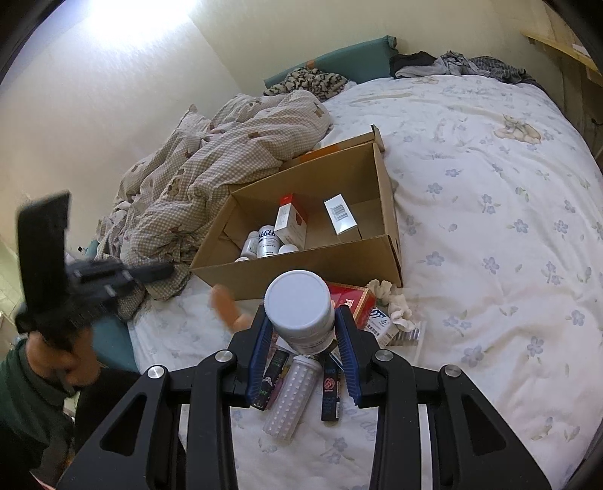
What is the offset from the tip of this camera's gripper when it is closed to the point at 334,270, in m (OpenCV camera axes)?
(0.032, -0.016, 0.112)

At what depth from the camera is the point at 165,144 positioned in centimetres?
57.3

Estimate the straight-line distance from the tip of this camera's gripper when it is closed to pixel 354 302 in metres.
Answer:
0.087

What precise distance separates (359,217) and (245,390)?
0.331 meters

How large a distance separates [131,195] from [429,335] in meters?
0.896

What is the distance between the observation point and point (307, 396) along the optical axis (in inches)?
8.26

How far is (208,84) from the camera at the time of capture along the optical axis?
130.9 cm

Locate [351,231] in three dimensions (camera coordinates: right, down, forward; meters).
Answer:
(0.058, -0.024, 0.279)

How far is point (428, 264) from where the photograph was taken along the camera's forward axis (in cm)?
25.2

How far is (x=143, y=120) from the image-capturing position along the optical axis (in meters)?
1.096

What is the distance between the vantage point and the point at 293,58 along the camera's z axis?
41.10 inches

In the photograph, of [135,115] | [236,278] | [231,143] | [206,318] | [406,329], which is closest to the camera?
[406,329]

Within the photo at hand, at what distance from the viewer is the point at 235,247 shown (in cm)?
41.5

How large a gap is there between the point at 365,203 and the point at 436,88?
0.611m

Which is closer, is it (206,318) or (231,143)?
(206,318)

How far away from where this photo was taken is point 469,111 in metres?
0.381

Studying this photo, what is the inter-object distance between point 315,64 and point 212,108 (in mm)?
871

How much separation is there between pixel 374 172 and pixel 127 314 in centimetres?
70.4

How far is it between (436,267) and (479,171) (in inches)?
7.52

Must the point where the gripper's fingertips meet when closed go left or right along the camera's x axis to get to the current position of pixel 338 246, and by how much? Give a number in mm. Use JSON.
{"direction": "right", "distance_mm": 31}

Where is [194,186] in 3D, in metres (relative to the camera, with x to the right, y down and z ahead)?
(-0.229, -0.137, 0.437)

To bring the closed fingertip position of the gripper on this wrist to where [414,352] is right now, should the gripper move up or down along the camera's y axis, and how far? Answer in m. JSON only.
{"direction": "down", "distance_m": 0.062}

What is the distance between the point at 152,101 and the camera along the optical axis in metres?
1.087

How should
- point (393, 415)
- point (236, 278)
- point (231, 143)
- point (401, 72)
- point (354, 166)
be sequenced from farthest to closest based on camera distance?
1. point (401, 72)
2. point (231, 143)
3. point (354, 166)
4. point (236, 278)
5. point (393, 415)

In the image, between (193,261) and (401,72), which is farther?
(401,72)

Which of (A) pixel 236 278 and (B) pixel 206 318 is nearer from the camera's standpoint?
(A) pixel 236 278

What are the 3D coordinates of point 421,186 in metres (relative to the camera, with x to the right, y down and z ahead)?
(0.186, -0.103, 0.324)
